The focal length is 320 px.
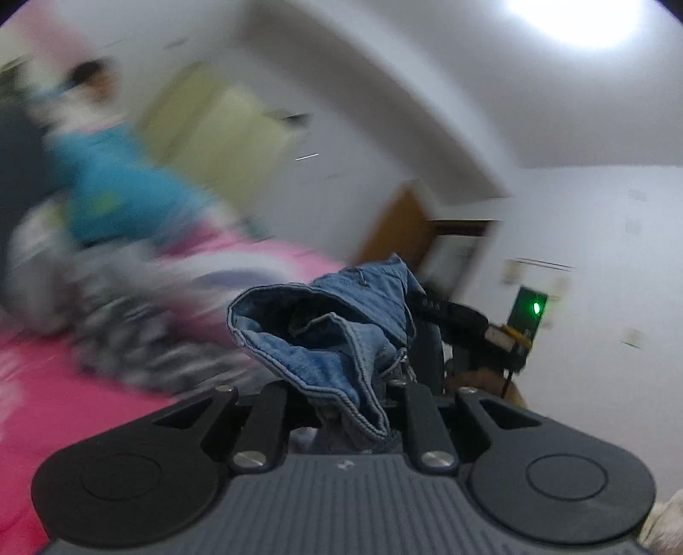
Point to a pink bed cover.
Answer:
[64, 405]

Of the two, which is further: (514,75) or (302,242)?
(302,242)

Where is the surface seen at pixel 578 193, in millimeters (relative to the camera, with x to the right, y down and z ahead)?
(1799, -757, 1868)

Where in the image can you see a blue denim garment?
(328, 337)

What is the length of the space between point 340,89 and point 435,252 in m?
1.945

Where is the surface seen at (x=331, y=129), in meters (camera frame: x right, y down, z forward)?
(-0.108, -1.491, 2.664)

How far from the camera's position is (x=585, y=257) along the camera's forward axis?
5.360 ft

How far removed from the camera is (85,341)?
34.8 centimetres

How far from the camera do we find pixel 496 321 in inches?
79.80

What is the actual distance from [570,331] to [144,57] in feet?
9.656

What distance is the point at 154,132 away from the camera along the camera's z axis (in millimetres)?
1761

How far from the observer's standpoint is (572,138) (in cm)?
179.1

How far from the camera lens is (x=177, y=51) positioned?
1.463m

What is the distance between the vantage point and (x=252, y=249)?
2.449 ft

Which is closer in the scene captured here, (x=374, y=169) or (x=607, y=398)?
(x=607, y=398)

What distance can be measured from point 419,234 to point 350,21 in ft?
6.838

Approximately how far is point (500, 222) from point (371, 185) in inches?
48.64

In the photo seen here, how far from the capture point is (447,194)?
123.61 inches

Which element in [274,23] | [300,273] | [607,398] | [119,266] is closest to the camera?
[119,266]
